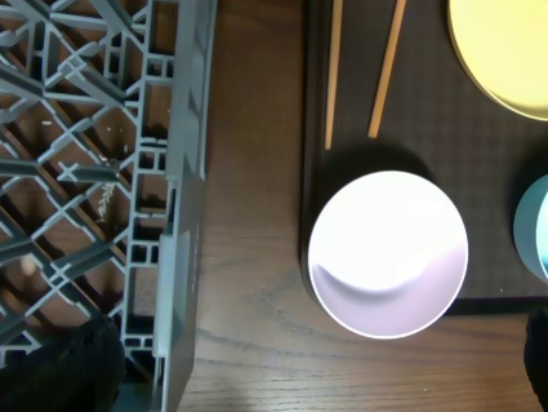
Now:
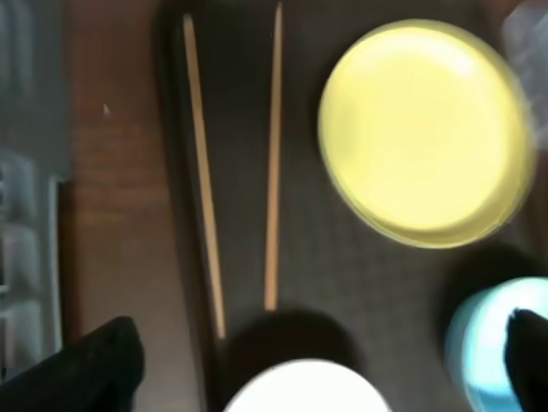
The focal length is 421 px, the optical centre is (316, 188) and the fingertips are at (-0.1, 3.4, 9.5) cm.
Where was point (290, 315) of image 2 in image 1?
[387, 146]
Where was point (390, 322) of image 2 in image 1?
[470, 177]
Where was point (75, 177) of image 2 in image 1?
out of view
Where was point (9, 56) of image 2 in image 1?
out of view
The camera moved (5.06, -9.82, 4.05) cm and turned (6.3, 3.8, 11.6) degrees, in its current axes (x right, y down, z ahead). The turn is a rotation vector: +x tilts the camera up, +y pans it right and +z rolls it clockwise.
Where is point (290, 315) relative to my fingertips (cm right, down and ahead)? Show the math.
In image 1: (387, 146)
Lens distortion: small
Corrected for the turn = (387, 146) rotated by (-6.3, -3.8, -11.6) degrees = (353, 182)
Parallax in y = 182 - 315 = -133 px
Pixels from centre = 182 - 188 = -6 px
Depth = (focal length × move down - pixels from centre × move ahead) / parallax = (421 × (-9.82) - (-6) × 4.05) / (-133) = (-4134.22 - (-24.3)) / (-133) = -4109.92 / (-133) = 30.9 cm
Right of the camera = (x - centre x) × depth / focal length = (290 - 316) × 30.9 / 421 = -1.9 cm
Down from the camera = (y - centre y) × depth / focal length = (315 - 188) × 30.9 / 421 = 9.3 cm
From the fingertips = (right, down, depth) - fingertips = (-1.9, 9.3, 30.9) - (-0.1, 3.4, 9.5) = (-1.8, 5.9, 21.4) cm
Between the fingers? no
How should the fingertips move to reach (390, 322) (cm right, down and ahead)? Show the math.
In image 1: (470, 177)
Lens distortion: small
Corrected for the turn = (470, 177) rotated by (-6.3, -3.8, -11.6) degrees = (439, 195)
Parallax in y = 195 - 322 = -127 px
Pixels from centre = 195 - 188 = 7 px
Depth = (focal length × move down - pixels from centre × move ahead) / parallax = (421 × (-9.82) - 7 × 4.05) / (-127) = (-4134.22 - 28.35) / (-127) = -4162.57 / (-127) = 32.8 cm
Right of the camera = (x - centre x) × depth / focal length = (390 - 316) × 32.8 / 421 = 5.8 cm
Down from the camera = (y - centre y) × depth / focal length = (322 - 188) × 32.8 / 421 = 10.4 cm
From the fingertips = (right, down, depth) - fingertips = (5.8, 10.4, 32.8) - (-0.1, 3.4, 9.5) = (5.9, 7.0, 23.3) cm
Between the fingers? no
